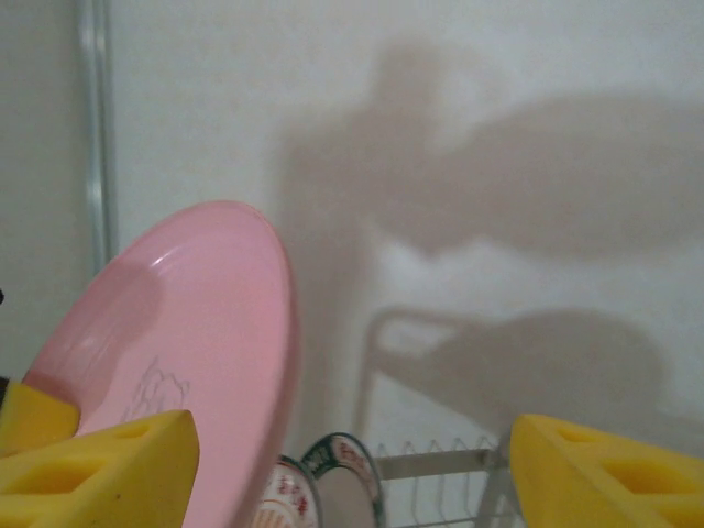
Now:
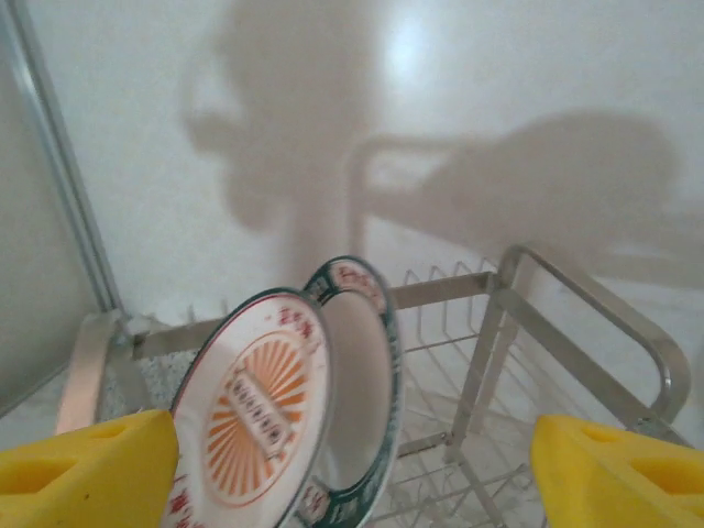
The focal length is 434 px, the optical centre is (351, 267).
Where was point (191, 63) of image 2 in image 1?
hidden
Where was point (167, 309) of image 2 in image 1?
hidden
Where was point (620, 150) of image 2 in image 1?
[612, 348]
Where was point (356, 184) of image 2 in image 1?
[369, 343]
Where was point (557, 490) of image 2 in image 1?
on the gripper
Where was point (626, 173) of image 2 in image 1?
[618, 369]
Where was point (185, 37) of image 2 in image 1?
[238, 202]
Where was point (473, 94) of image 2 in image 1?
[478, 282]
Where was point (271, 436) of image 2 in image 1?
out of view
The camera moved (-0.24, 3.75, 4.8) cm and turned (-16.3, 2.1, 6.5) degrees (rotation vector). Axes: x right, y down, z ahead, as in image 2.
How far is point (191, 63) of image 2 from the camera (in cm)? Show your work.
Match in image 1: hidden, so can't triangulate
Estimated depth: about 55.5 cm
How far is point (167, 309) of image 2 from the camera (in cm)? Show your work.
Match in image 1: hidden, so can't triangulate
Estimated depth: about 88.1 cm
